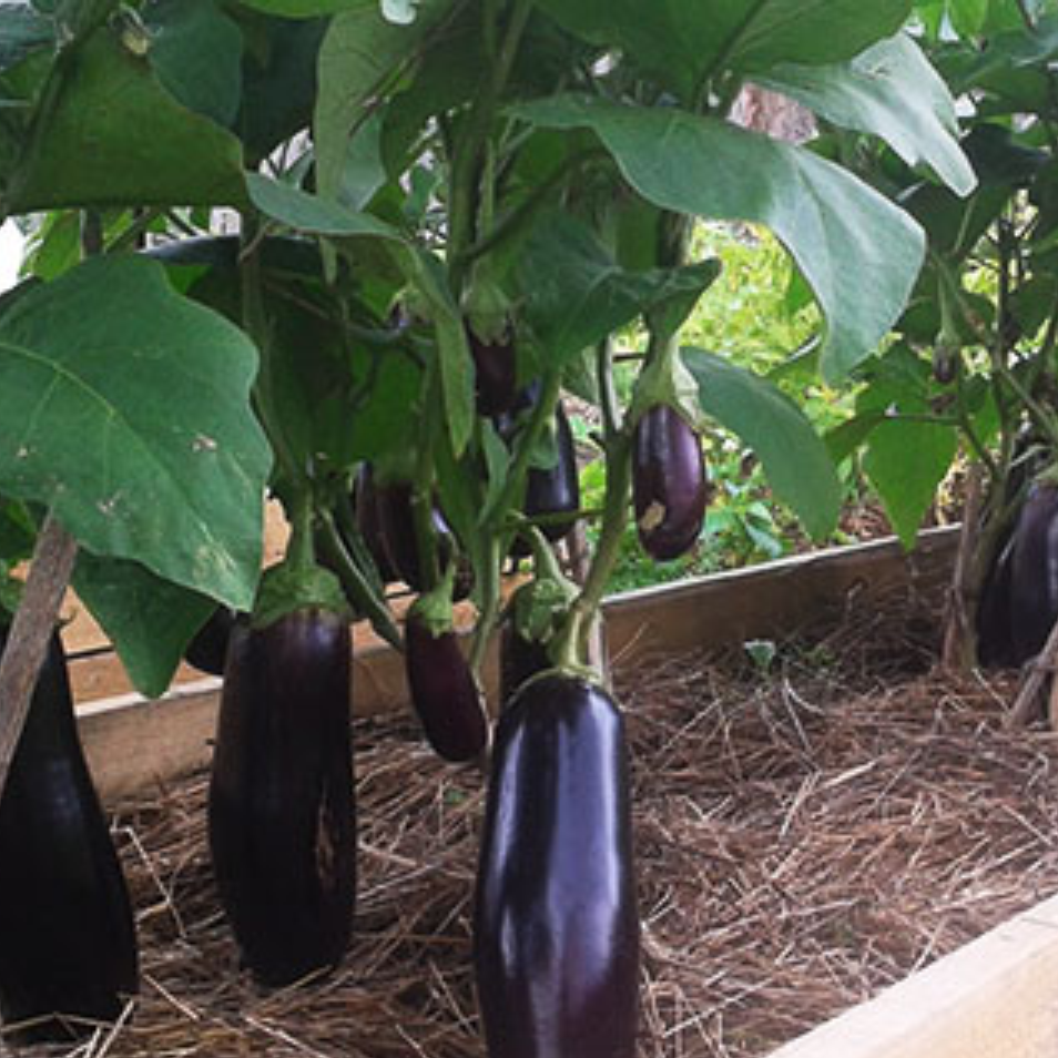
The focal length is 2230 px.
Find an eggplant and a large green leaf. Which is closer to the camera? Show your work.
Eggplant: at (560, 906), depth ~ 108.2 cm
Large green leaf: at (773, 197), depth ~ 95.5 cm
Comparison: 95.5 < 108.2
Closer: large green leaf
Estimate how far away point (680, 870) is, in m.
1.426
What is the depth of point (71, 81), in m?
0.877
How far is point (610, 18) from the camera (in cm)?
103.9
